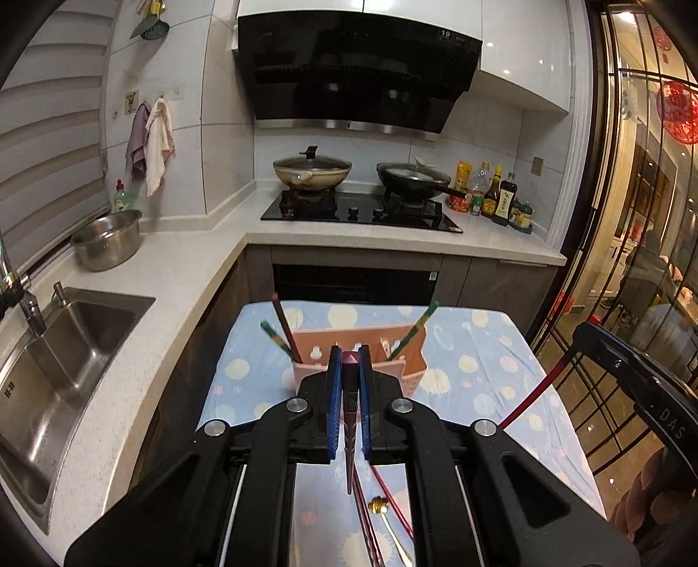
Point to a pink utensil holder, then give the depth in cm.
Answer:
(415,363), 37.8 cm

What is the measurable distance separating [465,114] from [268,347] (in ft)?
4.638

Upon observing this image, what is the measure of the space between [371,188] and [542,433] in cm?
125.2

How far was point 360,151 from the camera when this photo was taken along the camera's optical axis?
1.221 metres

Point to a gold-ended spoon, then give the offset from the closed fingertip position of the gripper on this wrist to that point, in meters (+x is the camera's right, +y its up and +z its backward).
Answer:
(378, 507), offset (0.038, -0.255, -0.125)

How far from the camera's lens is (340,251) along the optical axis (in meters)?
0.877

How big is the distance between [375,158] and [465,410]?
3.923 feet

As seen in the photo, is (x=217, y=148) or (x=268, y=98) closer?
(x=217, y=148)

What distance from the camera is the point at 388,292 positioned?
0.980 meters

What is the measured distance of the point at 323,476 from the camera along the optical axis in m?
0.297

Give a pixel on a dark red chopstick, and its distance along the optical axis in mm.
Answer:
(350,406), 116 mm

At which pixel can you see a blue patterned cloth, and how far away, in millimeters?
[480, 349], 531 millimeters

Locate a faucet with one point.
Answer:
[26, 301]

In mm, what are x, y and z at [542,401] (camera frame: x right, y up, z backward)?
(395, -242, -405)

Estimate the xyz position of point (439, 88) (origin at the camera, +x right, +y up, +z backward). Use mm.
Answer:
(370, 798, -843)

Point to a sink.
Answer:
(57, 371)

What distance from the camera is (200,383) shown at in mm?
516

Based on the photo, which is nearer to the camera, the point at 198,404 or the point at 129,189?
the point at 198,404

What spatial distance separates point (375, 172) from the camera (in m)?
1.285

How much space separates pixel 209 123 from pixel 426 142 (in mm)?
1019

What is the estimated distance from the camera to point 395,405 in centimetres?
7.6

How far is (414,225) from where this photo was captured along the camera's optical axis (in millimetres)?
943
